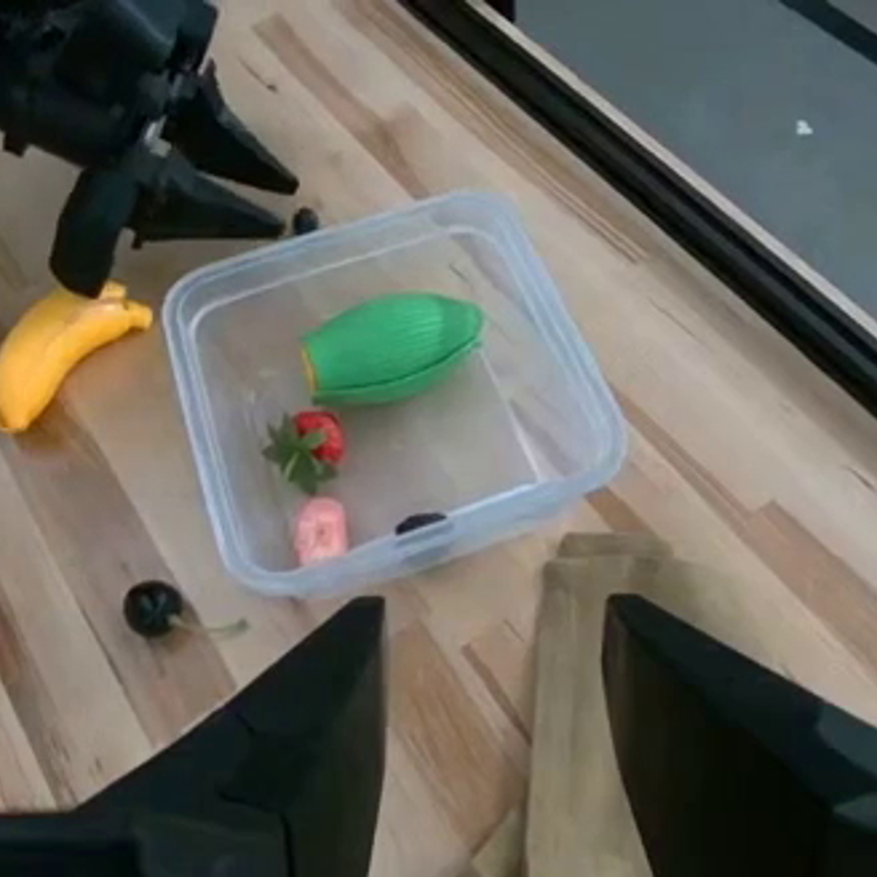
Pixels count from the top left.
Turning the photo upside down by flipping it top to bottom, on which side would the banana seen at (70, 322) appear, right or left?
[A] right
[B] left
[B]
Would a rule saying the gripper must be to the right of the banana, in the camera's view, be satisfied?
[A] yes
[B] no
[A]
